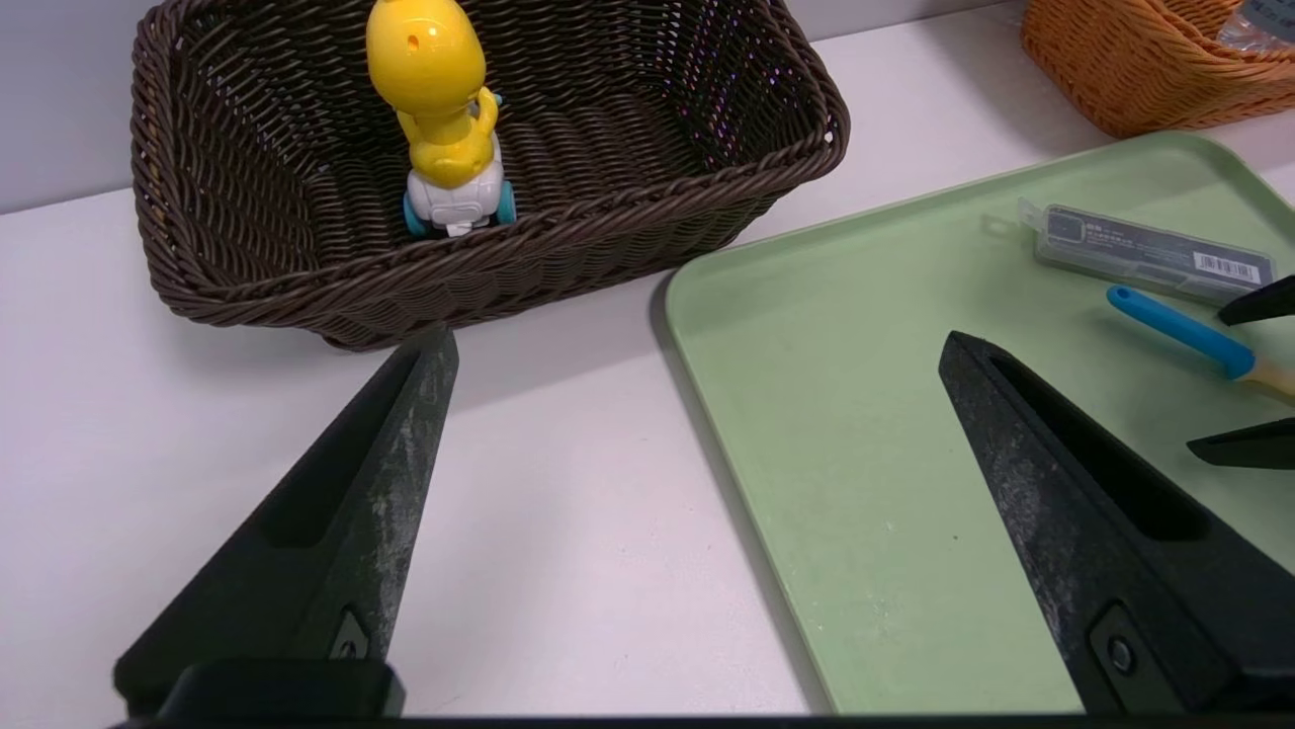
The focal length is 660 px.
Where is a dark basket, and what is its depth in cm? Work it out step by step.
Pixel: (607, 217)
Endpoints: (133, 176), (822, 176)
Size in pixels = 822 - 133 = 689 px
Actual size: about 29.0 cm
Distance = focal length * actual size / size in pixels = 660 * 29.0 / 689 = 27.8 cm
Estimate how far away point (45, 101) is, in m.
0.348
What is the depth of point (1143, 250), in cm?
36.1
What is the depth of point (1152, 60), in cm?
37.3
